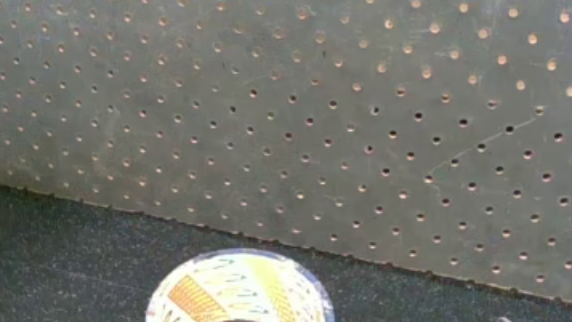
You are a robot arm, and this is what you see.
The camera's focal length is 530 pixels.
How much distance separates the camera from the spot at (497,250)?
Depth: 34.4 cm.

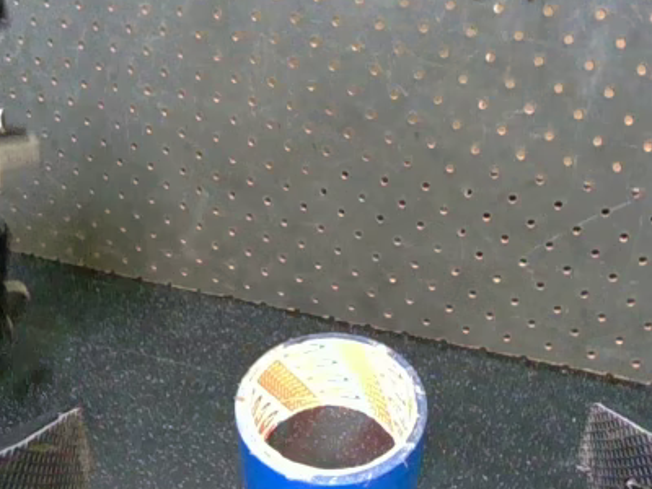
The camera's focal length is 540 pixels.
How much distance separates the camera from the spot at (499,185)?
Depth: 31.7 cm.

